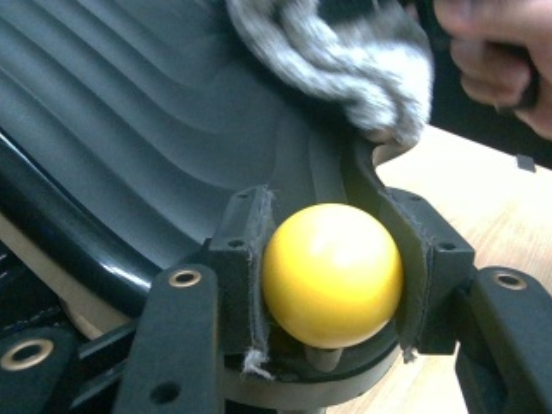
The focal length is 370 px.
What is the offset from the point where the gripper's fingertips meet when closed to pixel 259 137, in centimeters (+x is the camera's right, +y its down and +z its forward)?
(-2.2, -4.0, 6.8)

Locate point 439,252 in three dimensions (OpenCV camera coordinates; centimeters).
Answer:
(3.3, 0.9, 7.4)

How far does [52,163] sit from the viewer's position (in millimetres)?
117

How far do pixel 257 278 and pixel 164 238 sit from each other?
0.05 m

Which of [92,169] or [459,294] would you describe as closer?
[459,294]

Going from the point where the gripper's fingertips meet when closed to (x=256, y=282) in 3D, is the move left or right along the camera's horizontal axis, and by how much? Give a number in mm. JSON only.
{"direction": "left", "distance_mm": 19}

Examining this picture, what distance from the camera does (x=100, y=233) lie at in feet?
0.36

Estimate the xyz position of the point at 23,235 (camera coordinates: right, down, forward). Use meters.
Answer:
(-0.071, 0.008, 0.107)

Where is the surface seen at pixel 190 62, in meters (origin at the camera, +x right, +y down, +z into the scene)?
(-0.042, -0.072, 0.187)

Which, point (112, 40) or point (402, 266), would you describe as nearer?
point (402, 266)

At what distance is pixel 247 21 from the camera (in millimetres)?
201

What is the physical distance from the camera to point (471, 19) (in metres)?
0.18

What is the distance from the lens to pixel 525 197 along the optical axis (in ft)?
1.33

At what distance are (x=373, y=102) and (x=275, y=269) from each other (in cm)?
13.4

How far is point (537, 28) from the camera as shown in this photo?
17.3cm

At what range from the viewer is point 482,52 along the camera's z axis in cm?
20.3

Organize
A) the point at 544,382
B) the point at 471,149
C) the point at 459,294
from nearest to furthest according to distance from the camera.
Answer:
1. the point at 544,382
2. the point at 459,294
3. the point at 471,149

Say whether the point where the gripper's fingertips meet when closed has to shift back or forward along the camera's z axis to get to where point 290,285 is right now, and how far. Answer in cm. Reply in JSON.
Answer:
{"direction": "back", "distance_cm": 3.1}

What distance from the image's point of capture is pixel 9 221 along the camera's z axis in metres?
0.11

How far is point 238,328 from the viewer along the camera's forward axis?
79 mm

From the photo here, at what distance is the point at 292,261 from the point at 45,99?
0.358 feet

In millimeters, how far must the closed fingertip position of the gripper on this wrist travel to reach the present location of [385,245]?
29

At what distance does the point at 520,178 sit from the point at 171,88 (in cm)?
44.0

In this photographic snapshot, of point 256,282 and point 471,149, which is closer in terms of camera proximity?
point 256,282

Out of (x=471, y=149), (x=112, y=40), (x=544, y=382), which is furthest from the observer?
(x=471, y=149)
